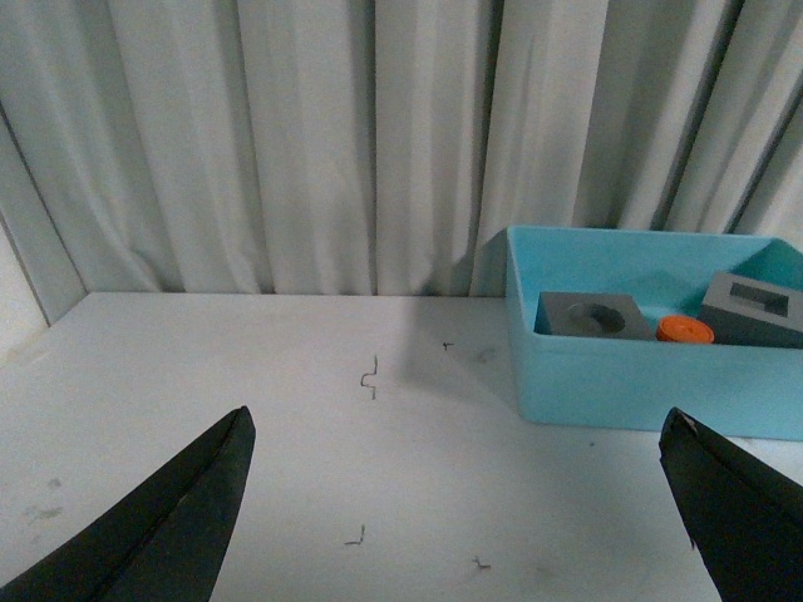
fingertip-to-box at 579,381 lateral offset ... right: 142 millimeters
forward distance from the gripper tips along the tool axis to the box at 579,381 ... 257 millimeters
